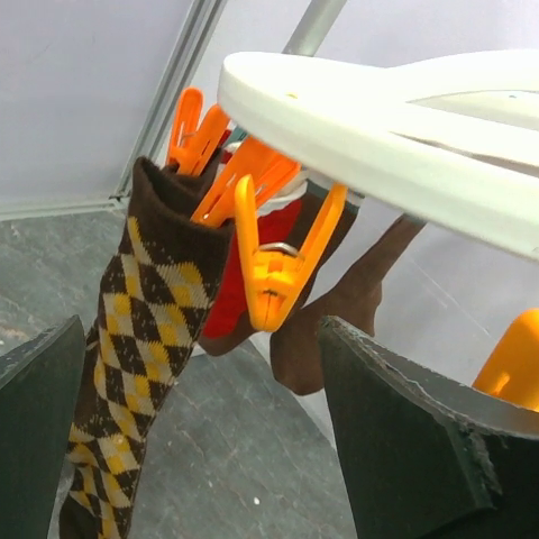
the orange clip at pixel <274, 265> camera distance (centimetres) = 18.2
the orange clip at pixel <274, 265> L/R = right
